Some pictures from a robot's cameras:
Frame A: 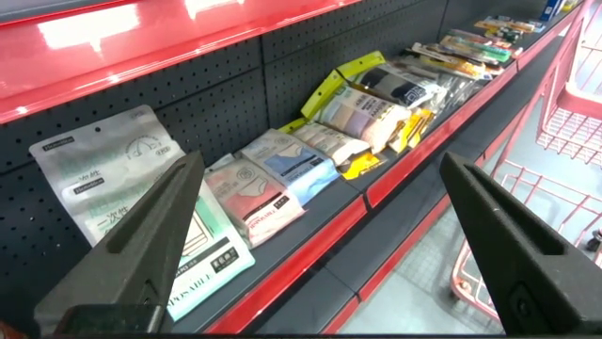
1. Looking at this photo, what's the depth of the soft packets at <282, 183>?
~22.9 inches
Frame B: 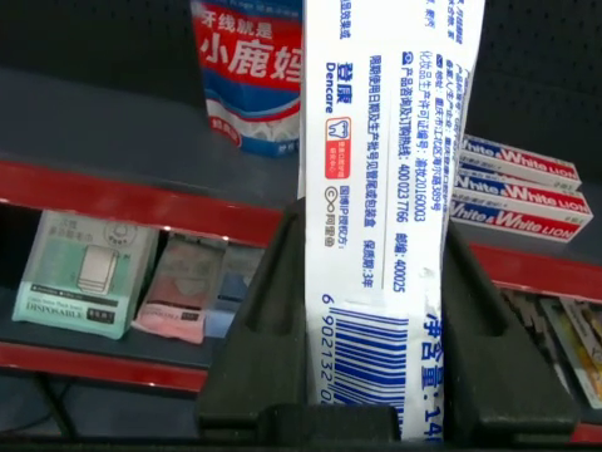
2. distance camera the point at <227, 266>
~31.5 inches
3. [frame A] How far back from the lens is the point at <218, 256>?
~18.7 inches
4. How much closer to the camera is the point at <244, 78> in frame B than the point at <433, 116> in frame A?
13.6 inches
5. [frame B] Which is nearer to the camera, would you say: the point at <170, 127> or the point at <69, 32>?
the point at <170, 127>
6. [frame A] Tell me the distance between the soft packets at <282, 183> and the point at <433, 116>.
~16.4 inches
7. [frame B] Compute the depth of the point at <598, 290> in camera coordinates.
~16.5 inches
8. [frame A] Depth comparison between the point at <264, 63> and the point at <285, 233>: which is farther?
the point at <264, 63>
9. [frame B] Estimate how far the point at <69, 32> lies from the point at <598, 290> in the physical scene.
~28.1 inches
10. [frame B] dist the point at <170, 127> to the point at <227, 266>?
~15.5 inches
